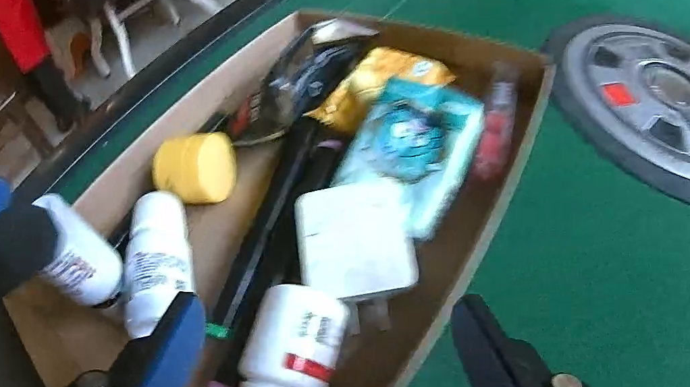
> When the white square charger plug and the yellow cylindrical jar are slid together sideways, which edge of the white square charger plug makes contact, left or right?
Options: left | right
left
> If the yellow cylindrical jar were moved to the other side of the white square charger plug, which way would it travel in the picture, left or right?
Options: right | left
right
